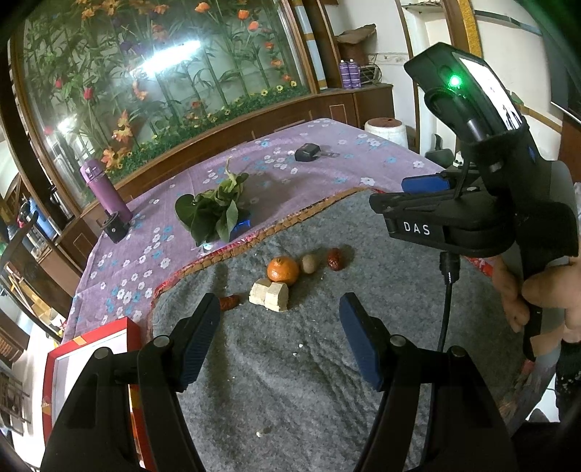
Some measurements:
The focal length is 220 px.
How far is the spot at x=330, y=80 from where the picture was taken? In mm, please. Tell me briefly. It's roughly 1337 mm from the lens.
Estimate depth: the spot at x=255, y=97. In mm, please. Tell me briefly. Approximately 1230 mm.
How far into the scene is the spot at x=310, y=86, counting from the camera? In mm, please. Tell me briefly. I'd estimate 1261 mm.
Give me the depth of the spot at x=258, y=307. In mm, please. Tell me briefly. Its depth is about 242 mm.
closer to camera: the spot at x=454, y=299 or the spot at x=161, y=205? Tell me briefly. That's the spot at x=454, y=299.
